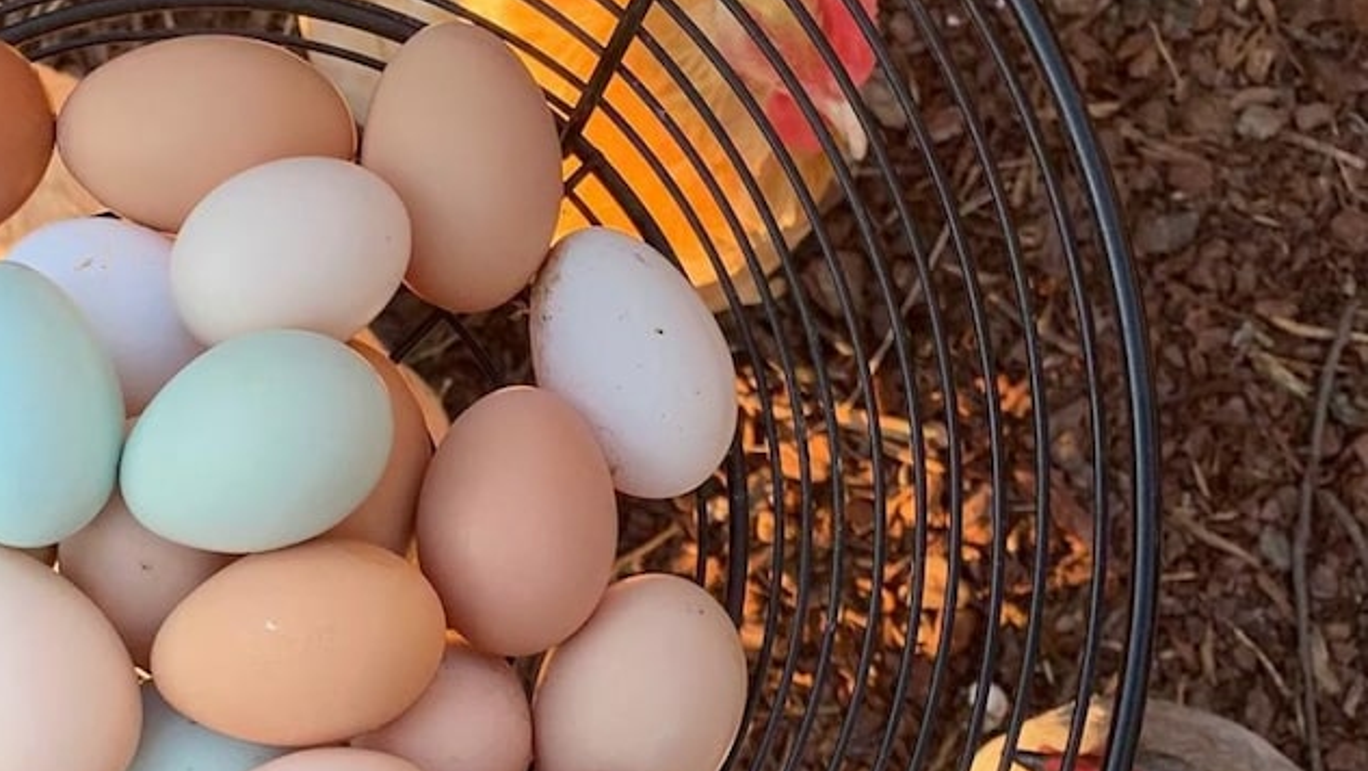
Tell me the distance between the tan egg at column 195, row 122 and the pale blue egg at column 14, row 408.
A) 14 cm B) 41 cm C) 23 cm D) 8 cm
D) 8 cm
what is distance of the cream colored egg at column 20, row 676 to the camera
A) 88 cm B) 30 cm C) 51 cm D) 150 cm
C) 51 cm
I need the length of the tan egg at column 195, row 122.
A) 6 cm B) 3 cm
A) 6 cm
